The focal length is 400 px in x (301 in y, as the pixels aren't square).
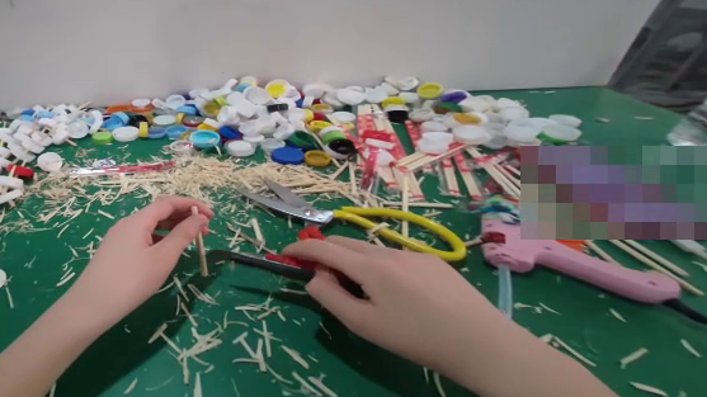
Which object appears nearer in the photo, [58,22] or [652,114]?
[58,22]

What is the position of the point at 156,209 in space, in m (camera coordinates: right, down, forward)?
(-0.141, 0.019, 0.292)

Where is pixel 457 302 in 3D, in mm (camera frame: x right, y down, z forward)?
(47, 72, 294)

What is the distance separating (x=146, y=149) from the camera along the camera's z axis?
19.32 inches

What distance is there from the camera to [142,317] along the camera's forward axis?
0.312m

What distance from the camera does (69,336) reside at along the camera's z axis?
226 mm

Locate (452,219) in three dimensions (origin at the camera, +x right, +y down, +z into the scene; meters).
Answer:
(0.085, 0.022, 0.497)

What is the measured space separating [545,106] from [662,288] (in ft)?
1.465

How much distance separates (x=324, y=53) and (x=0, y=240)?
56.9cm

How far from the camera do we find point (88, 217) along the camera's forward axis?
37.4 centimetres

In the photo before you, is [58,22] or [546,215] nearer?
[58,22]

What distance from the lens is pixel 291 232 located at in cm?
42.6

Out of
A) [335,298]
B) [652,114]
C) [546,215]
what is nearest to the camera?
[335,298]

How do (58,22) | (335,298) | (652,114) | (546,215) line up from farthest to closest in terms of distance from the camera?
(546,215)
(652,114)
(58,22)
(335,298)

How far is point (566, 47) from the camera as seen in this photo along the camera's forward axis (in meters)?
0.765

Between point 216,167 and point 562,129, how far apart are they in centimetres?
45.0

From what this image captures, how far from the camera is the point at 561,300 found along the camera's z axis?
1.435ft

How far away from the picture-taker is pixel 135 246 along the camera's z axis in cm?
27.1

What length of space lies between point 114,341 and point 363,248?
0.201m

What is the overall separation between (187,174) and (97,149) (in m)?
0.152

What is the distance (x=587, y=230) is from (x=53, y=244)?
764 millimetres

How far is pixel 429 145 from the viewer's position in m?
0.588
